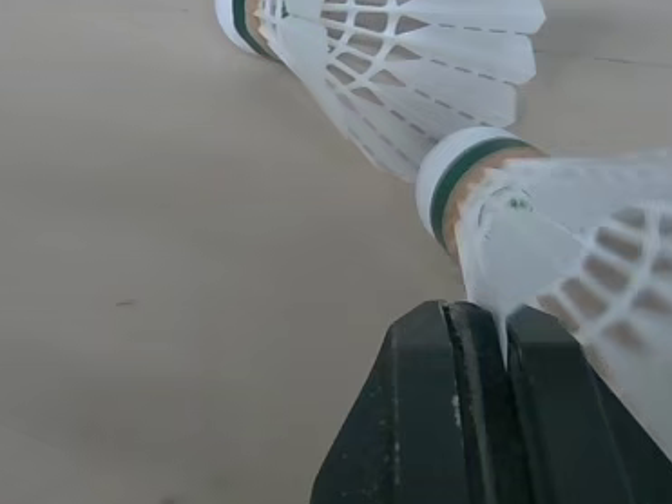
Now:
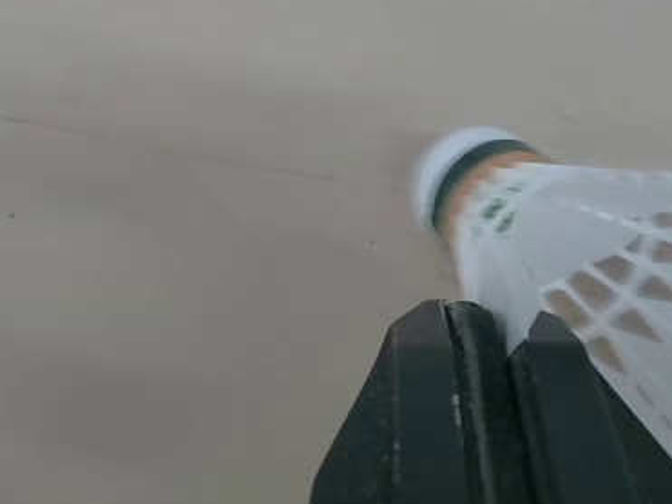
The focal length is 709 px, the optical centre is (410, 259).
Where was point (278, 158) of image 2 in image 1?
[179, 6]
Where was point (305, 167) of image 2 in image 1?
[198, 11]
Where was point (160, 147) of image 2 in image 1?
[89, 3]
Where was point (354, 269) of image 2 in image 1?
[220, 69]
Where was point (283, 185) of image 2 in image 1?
[179, 23]
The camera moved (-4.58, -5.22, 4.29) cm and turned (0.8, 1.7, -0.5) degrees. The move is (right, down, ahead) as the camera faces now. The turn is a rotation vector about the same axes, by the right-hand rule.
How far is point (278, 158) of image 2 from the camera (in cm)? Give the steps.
Same point in image 1: (179, 6)
Lens distortion: small
Without the rotation = (179, 6) rotated by (-0.8, -1.7, 0.5) degrees = (159, 13)
Disparity in y = 13 - 158 = -145 px
Pixels from centre = 13 - 259 = -246 px
Depth = (focal length · move down - pixels from centre · move ahead) / disparity = (709 · (-5.22) - (-246) · 4.29) / (-145) = (-3700.98 - (-1055.34)) / (-145) = -2645.64 / (-145) = 18.2 cm
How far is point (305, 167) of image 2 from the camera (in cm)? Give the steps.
Same point in image 1: (198, 11)
Lens distortion: small
Without the rotation = (198, 11) rotated by (-0.8, -1.7, 0.5) degrees = (178, 18)
Disparity in y = 18 - 167 = -149 px
Pixels from centre = 18 - 259 = -241 px
Depth = (focal length · move down - pixels from centre · move ahead) / disparity = (709 · (-5.22) - (-241) · 4.29) / (-149) = (-3700.98 - (-1033.89)) / (-149) = -2667.09 / (-149) = 17.9 cm
